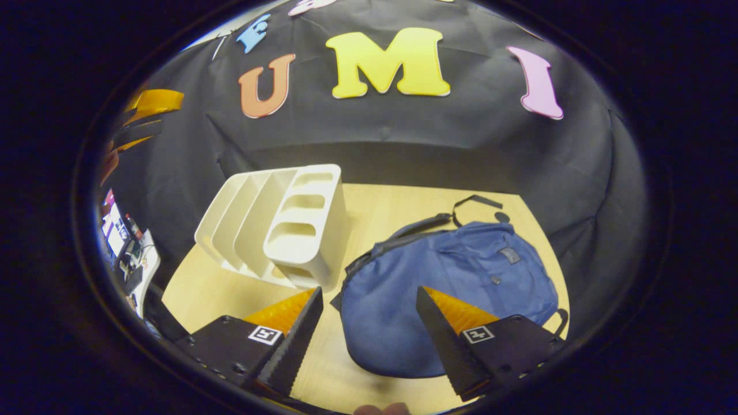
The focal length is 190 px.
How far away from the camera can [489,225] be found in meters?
0.378

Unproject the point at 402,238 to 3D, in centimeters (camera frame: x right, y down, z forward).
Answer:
(8.5, 3.4, 42.3)

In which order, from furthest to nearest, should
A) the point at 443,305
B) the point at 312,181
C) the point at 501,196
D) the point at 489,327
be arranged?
1. the point at 501,196
2. the point at 312,181
3. the point at 443,305
4. the point at 489,327

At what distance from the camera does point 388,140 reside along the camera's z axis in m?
0.567

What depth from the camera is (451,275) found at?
32.2cm

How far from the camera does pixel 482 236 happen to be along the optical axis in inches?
14.65

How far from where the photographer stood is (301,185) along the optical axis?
0.417 m

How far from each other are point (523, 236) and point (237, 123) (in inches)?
48.25

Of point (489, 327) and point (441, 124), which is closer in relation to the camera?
point (489, 327)

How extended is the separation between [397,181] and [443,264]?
445mm

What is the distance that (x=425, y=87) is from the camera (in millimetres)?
398

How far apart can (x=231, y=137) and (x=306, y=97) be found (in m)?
0.478

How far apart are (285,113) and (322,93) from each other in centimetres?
17.0

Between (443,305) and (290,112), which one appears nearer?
(443,305)

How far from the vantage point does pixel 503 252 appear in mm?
326

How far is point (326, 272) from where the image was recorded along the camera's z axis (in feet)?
1.110

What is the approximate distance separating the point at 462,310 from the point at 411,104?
1.972 feet

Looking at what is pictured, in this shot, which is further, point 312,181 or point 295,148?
point 295,148

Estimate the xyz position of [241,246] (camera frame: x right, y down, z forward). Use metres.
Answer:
(-0.271, 0.052, 0.350)

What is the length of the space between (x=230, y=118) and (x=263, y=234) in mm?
735

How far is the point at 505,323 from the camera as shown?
0.067 m

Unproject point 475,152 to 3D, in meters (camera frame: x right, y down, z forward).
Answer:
(0.357, -0.268, 0.501)

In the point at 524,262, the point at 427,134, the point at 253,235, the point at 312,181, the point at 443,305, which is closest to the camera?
the point at 443,305
